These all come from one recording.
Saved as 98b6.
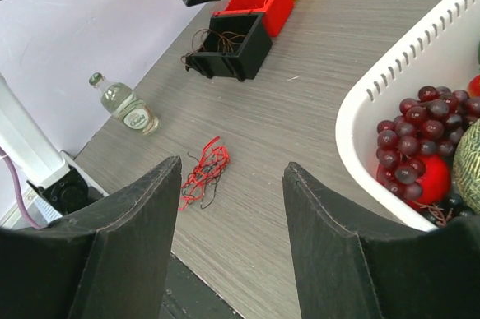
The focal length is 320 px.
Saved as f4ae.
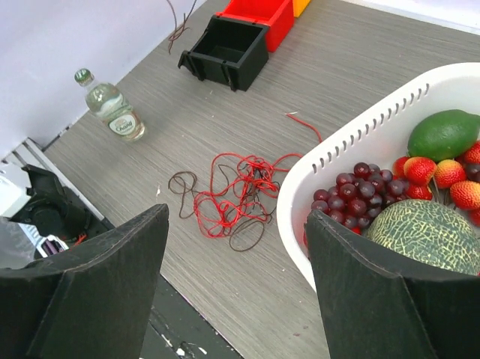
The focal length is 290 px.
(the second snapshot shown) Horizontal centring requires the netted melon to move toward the left.
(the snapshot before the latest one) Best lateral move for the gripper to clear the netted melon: left.
